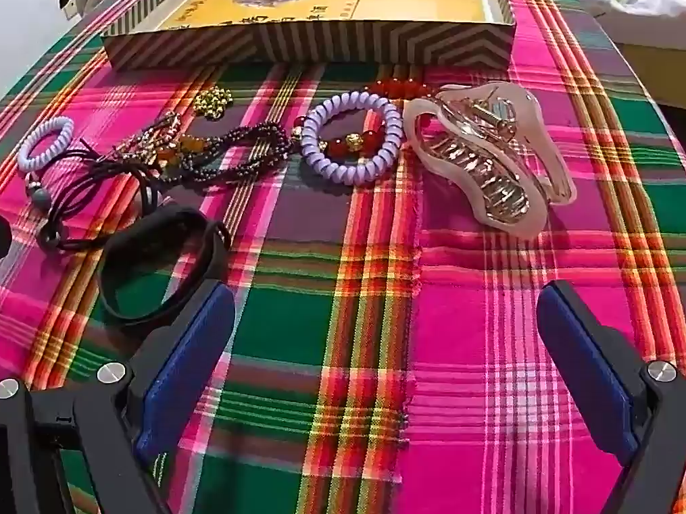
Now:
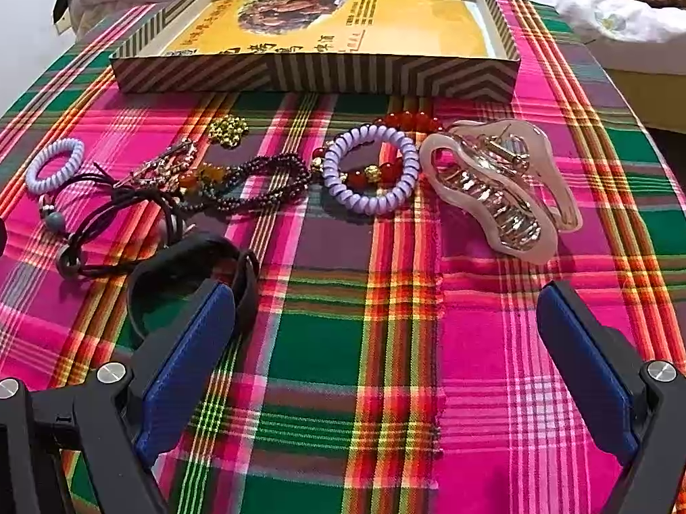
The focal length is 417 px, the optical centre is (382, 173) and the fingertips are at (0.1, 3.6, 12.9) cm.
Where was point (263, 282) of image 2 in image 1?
[234, 254]
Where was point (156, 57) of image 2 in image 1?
[145, 32]
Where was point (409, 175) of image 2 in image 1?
[390, 142]
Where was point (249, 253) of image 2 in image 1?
[218, 224]
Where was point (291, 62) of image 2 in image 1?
[278, 31]
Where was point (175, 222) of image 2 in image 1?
[150, 194]
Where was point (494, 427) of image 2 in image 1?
[468, 417]
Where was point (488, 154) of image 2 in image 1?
[472, 119]
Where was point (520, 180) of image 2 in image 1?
[506, 146]
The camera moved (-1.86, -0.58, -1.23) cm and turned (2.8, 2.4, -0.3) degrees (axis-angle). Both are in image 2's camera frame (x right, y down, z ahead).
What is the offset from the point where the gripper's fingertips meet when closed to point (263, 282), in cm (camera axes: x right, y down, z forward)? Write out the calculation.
Same point in image 1: (234, 254)
Lens distortion: small
With the camera's turn undone = (234, 254) rotated by (-2.8, -2.4, 0.3) degrees = (212, 276)
Shift in x = 212 − 263 = -51 px
Pixels from centre = 212 − 382 = -170 px
Depth = (focal length × move right − pixels from centre × move ahead) / shift = (417 × (-1.86) − (-170) × (-1.23)) / (-51) = (-775.62 − 209.1) / (-51) = -984.72 / (-51) = 19.3 cm
Right of the camera ≈ -5.8 cm
Down from the camera ≈ 5.3 cm
From the fingertips = (right, down, depth) − fingertips = (-5.8, 5.3, 19.3) − (0.1, 3.6, 12.9) = (-5.9, 1.7, 6.4) cm
Is that point where the fingertips would close? no
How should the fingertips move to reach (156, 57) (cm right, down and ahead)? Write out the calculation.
Same point in image 1: (145, 32)
Lens distortion: too large to triangulate
Estimated depth ≈ 27.7 cm
Right of the camera ≈ -17.3 cm
Down from the camera ≈ -9.0 cm
From the fingertips = (right, down, depth) − fingertips = (-17.3, -9.0, 27.7) − (0.1, 3.6, 12.9) = (-17.4, -12.6, 14.8) cm
Is that point where the fingertips would close? no
